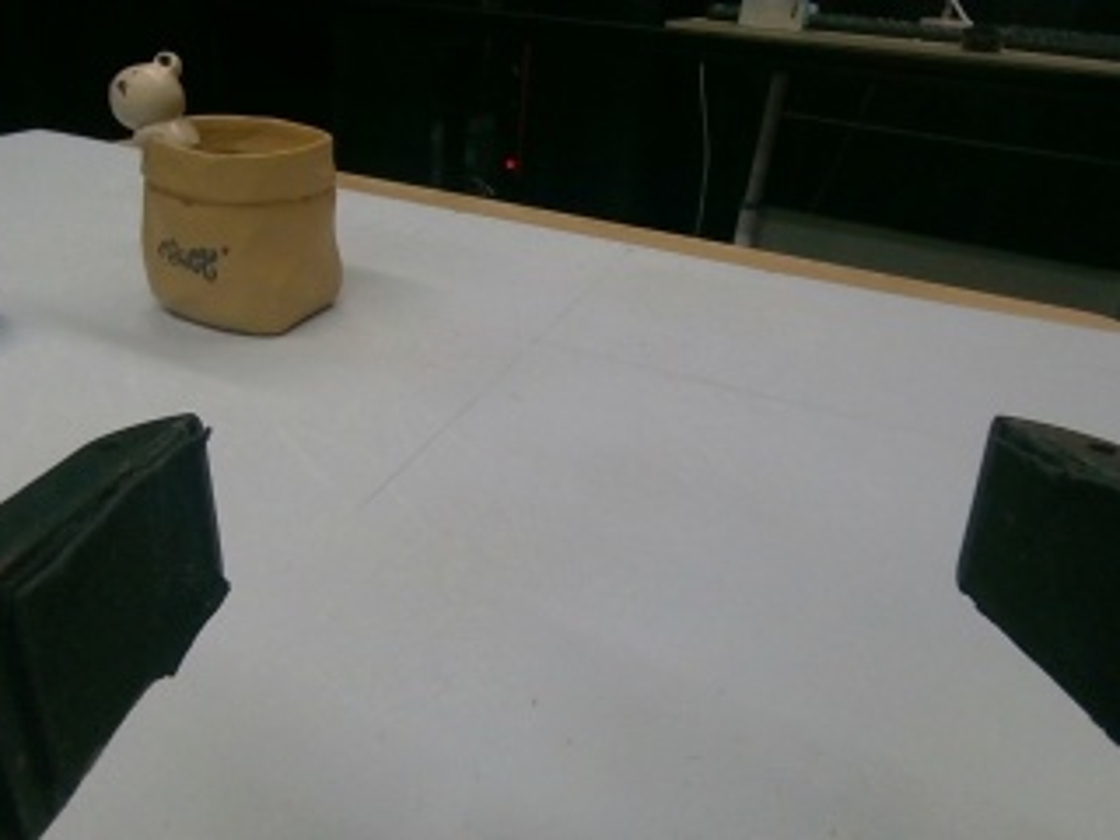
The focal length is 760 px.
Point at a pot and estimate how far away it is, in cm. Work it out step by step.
Position in the image: (243, 218)
Edges: (145, 225), (334, 225)
Size in pixels = 334 - 145 = 189 px
True size ~ 7.7 cm
Distance from the camera = focal length * true size / size in pixels = 760 * 7.7 / 189 = 31.0 cm
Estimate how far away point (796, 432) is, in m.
0.285
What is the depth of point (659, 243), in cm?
51.6
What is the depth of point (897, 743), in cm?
17.2
